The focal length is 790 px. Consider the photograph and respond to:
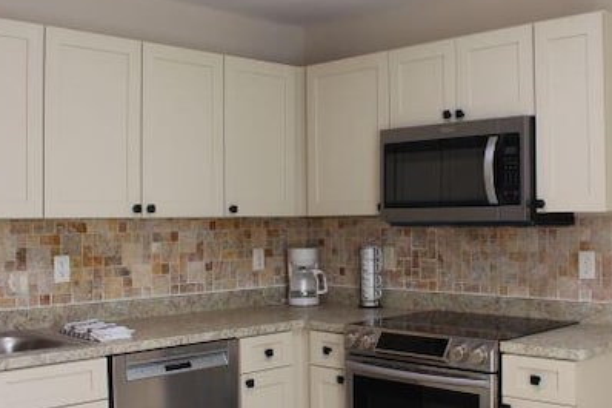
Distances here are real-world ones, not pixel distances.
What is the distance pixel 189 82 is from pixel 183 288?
1001 millimetres

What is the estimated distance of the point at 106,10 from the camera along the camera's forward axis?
3.64m

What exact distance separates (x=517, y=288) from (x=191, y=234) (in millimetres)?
1593

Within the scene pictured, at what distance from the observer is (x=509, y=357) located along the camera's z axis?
9.08ft

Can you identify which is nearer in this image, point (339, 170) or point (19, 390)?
point (19, 390)

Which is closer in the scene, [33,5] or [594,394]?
[594,394]

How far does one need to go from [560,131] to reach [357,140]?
3.55 feet

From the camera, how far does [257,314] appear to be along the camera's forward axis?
148 inches

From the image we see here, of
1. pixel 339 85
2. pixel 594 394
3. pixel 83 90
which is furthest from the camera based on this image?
pixel 339 85

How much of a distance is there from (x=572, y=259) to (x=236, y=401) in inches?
60.7

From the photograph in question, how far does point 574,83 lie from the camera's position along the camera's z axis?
2.93m

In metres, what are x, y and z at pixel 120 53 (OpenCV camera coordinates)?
(-0.76, -0.63, 3.36)

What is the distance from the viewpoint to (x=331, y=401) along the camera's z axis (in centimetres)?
348

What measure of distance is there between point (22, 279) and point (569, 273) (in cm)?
228

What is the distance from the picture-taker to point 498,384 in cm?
280

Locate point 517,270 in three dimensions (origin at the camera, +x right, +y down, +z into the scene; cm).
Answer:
(94, 29, 345)

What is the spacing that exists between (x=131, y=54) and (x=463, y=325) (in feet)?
5.85

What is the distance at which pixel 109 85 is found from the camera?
333 cm

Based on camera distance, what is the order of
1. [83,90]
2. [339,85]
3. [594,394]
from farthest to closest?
[339,85] > [83,90] > [594,394]

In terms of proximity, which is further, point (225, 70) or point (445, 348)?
point (225, 70)

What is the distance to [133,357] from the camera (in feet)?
9.91

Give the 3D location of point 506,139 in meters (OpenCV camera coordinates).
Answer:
(0.79, -0.26, 3.06)

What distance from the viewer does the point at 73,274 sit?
350 cm
